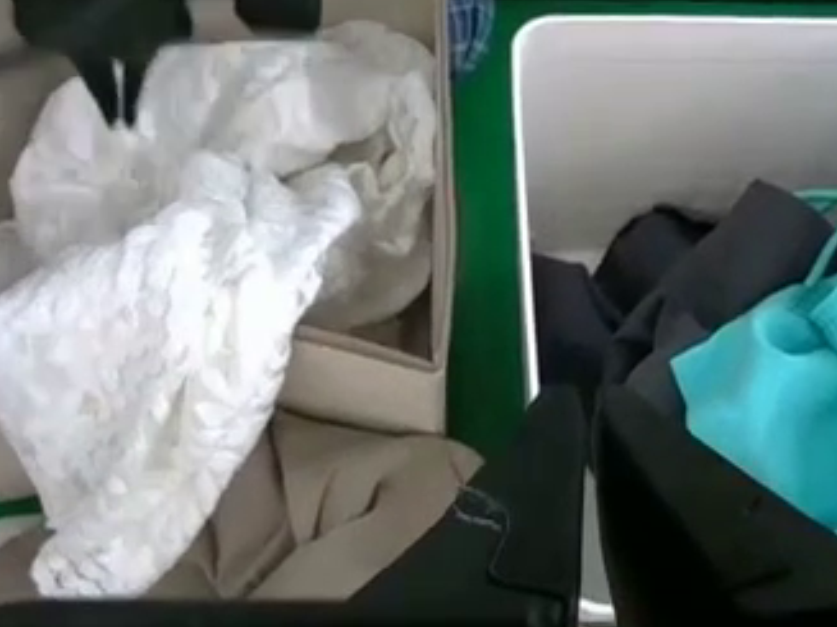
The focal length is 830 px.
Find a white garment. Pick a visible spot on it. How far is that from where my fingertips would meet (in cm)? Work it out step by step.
Where the fingertips would meet: pixel (603, 434), depth ~ 10.9 cm
White garment: pixel (177, 326), depth ~ 33.2 cm
Forward = object depth - fingertip depth = 33.2 - 10.9 = 22.3 cm
Right of the fingertips ~ -14.9 cm
Down from the fingertips ~ -0.5 cm
Straight-line distance = sqrt(forward**2 + right**2 + down**2) = sqrt(22.3**2 + (-14.9)**2 + (-0.5)**2) = 26.8 cm
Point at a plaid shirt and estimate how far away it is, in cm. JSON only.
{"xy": [472, 19], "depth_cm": 60.9}
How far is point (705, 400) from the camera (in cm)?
39.0
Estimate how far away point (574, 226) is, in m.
0.577
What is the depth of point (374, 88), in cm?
45.7
